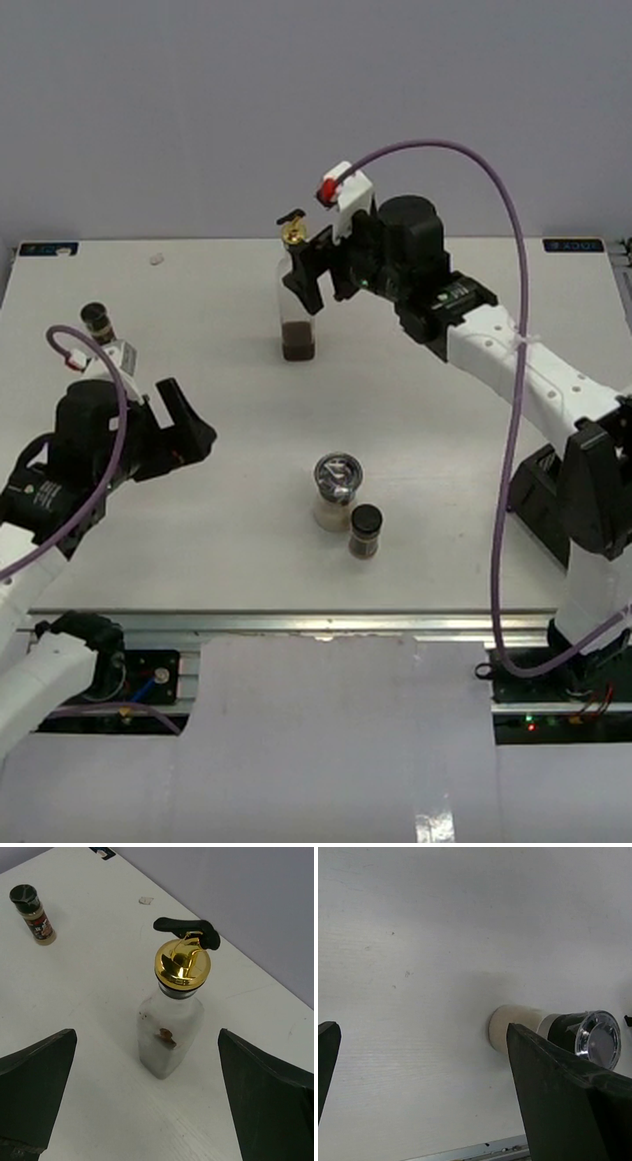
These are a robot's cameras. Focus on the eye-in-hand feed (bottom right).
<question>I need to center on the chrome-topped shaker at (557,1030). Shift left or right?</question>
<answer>right</answer>
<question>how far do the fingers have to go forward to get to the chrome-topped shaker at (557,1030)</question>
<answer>74 mm</answer>
